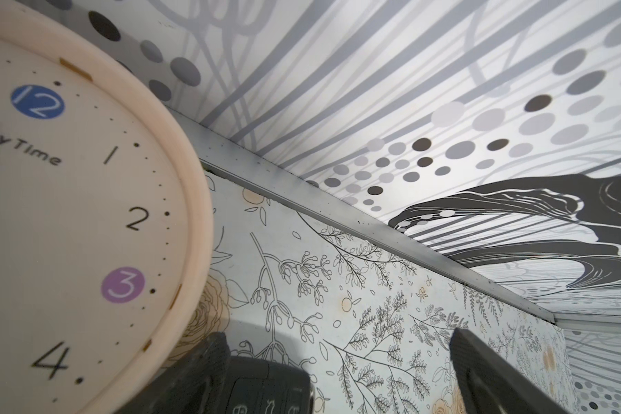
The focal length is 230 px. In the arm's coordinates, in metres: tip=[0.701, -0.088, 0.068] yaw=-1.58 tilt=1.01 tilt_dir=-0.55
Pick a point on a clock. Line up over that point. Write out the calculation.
Clock: at (90, 214)
Spot straight below the gripper: (276, 328)
Offset right in the image ~ -0.084 m
Offset up in the image ~ 0.040 m
Image right, in the arm's axes = (cos(yaw), sin(yaw)) = (cos(-1.58), sin(-1.58)) = (-0.009, -1.000)
Image up, in the arm's axes = (-sin(yaw), cos(yaw)) = (1.000, -0.009)
Move = offset right * image right + offset up * image up = -0.084 * (-0.009, -1.000) + 0.040 * (1.000, -0.009) = (0.041, 0.084) m
Target = tip + move = (0.701, -0.088) + (0.041, 0.084) = (0.742, -0.004) m
Distance to move = sqrt(0.041**2 + 0.084**2) = 0.093 m
Lined up to begin with (within 0.02 m)? 0.093 >= 0.02, so no
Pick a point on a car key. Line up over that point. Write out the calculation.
Car key: at (266, 388)
Spot straight below the gripper: (276, 328)
Offset right in the image ~ -0.013 m
Offset up in the image ~ -0.021 m
Image right, in the arm's axes = (cos(yaw), sin(yaw)) = (cos(-1.58), sin(-1.58)) = (-0.009, -1.000)
Image up, in the arm's axes = (-sin(yaw), cos(yaw)) = (1.000, -0.009)
Move = offset right * image right + offset up * image up = -0.013 * (-0.009, -1.000) + (-0.021) * (1.000, -0.009) = (-0.021, 0.013) m
Target = tip + move = (0.701, -0.088) + (-0.021, 0.013) = (0.680, -0.075) m
Distance to move = sqrt((-0.021)**2 + 0.013**2) = 0.025 m
Lined up to begin with (within 0.02 m)? 0.025 >= 0.02, so no
